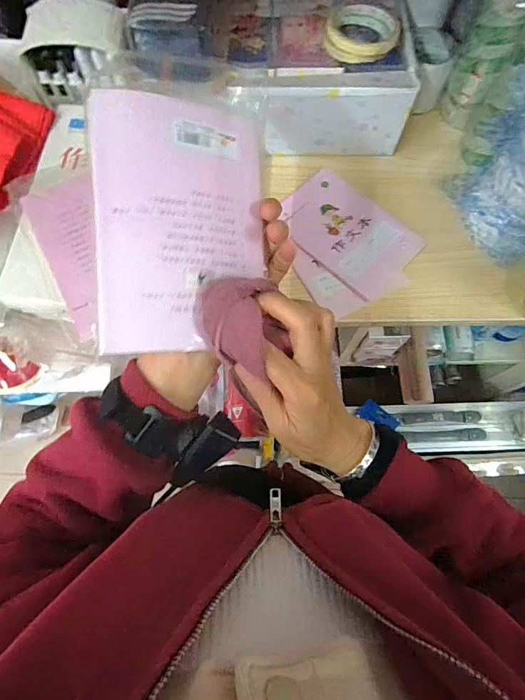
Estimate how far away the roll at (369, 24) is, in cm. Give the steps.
Edges: (323, 34), (400, 34)
Physical size ≈ 10.1 cm
Size in pixels = 400 - 323 = 77 px
Focal length ≈ 400 px
Distance = focal length * physical size / size in pixels = 400 * 10.1 / 77 = 52.5 cm
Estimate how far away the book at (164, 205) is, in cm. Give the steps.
Edges: (167, 95), (179, 350)
Physical size ≈ 18.5 cm
Size in pixels = sqrt((179 - 167)^2 + (350 - 95)^2) = 255 px
Distance = focal length * physical size / size in pixels = 400 * 18.5 / 255 = 29.0 cm
